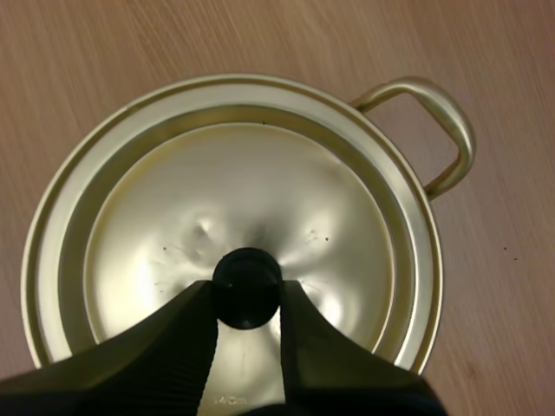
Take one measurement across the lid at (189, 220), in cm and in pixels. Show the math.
Physical size ≈ 16.3 cm
Edges: (35, 218), (433, 225)
Size in pixels = √((433 - 35)² + (225 - 218)²) = 398 px
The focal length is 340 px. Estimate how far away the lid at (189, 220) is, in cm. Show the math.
Depth = focal length · physical size / size in pixels = 340 · 16.3 / 398 = 13.9 cm
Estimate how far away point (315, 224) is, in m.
0.14
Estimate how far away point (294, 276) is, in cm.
14.3
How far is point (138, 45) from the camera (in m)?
0.20
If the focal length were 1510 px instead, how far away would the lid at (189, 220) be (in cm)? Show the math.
Depth = focal length · physical size / size in pixels = 1510 · 16.3 / 398 = 61.8 cm
